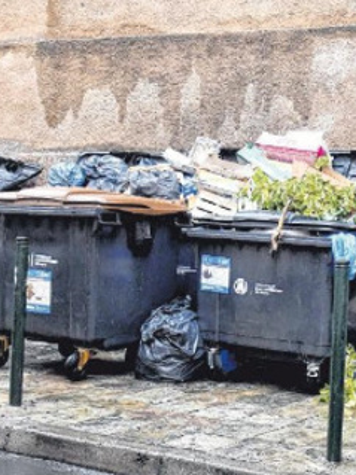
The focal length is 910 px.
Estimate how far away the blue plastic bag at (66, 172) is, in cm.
846.1
